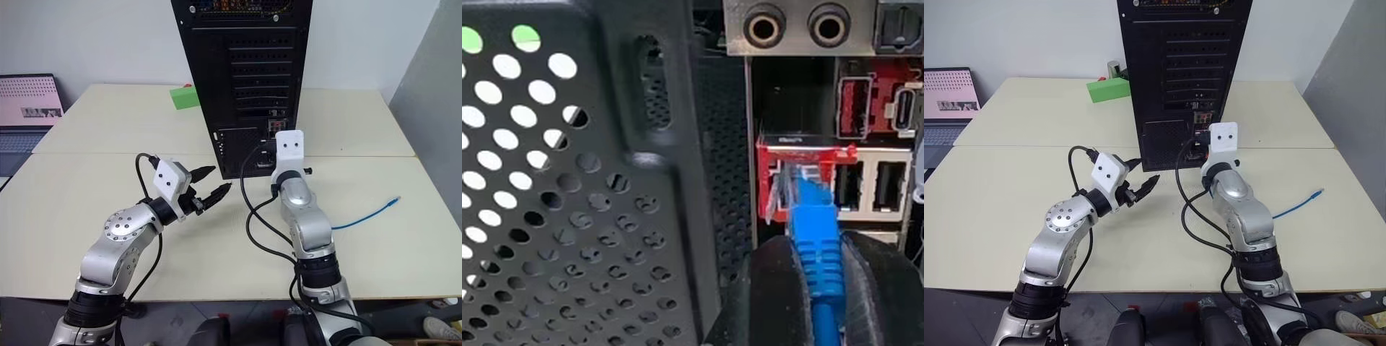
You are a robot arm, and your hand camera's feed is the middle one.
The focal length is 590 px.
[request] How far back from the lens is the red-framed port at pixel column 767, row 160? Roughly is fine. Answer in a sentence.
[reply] The red-framed port at pixel column 767, row 160 is at a depth of 12 centimetres.
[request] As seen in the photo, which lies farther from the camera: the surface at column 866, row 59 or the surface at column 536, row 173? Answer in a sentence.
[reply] Of the surface at column 866, row 59 and the surface at column 536, row 173, the one farther from the camera is the surface at column 536, row 173.
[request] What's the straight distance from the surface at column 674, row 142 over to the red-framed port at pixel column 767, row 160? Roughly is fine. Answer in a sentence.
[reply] The distance separating the surface at column 674, row 142 and the red-framed port at pixel column 767, row 160 is roughly 2 centimetres.
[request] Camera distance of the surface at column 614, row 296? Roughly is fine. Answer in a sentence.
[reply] The distance from the camera to the surface at column 614, row 296 is 15 centimetres.
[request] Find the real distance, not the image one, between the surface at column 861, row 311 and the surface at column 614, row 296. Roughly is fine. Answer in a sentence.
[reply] As the crow flies, the surface at column 861, row 311 to the surface at column 614, row 296 is 8 centimetres.
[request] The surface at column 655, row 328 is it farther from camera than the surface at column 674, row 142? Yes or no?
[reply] yes
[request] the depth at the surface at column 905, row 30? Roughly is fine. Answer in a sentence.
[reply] The distance from the camera to the surface at column 905, row 30 comes out to 10 centimetres.
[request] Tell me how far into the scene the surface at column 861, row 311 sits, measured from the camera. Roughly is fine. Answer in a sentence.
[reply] The distance between the lens and the surface at column 861, row 311 is 7 centimetres.
